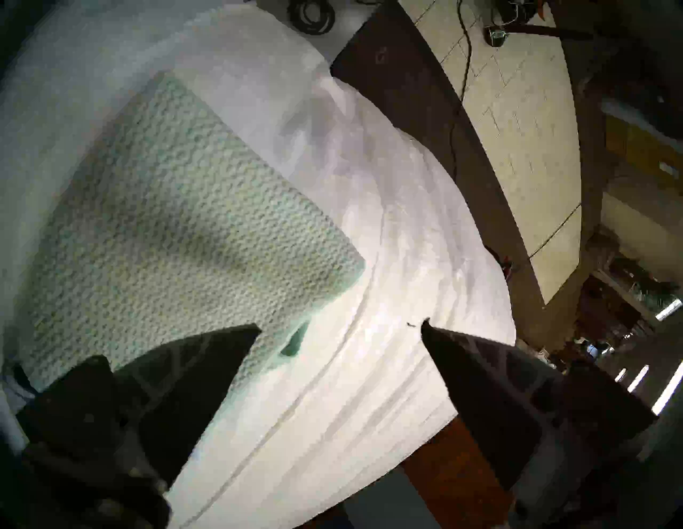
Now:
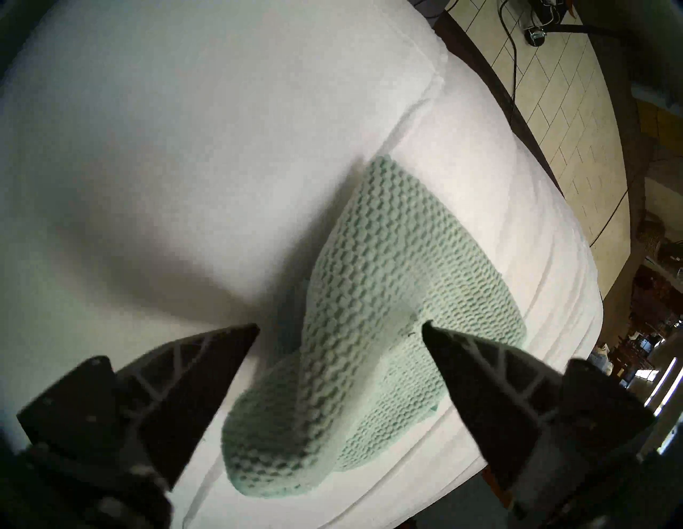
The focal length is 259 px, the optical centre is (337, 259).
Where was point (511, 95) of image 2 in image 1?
[459, 95]
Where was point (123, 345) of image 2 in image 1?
out of view
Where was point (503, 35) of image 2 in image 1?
[458, 31]
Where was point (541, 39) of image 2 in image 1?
[501, 39]
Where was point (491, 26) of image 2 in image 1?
[446, 21]
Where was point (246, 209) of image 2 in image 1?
out of view
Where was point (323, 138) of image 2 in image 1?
out of view
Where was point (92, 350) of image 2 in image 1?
out of view
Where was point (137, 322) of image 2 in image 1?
out of view
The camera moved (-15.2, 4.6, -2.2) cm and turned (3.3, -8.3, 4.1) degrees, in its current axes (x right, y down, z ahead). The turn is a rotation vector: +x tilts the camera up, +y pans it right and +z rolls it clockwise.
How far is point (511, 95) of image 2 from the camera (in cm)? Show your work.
In image 1: (459, 95)
Lens distortion: too large to triangulate
Depth by eye ≈ 98.1 cm
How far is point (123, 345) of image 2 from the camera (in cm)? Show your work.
In image 1: out of view, so can't triangulate
Depth by eye ≈ 10.1 cm
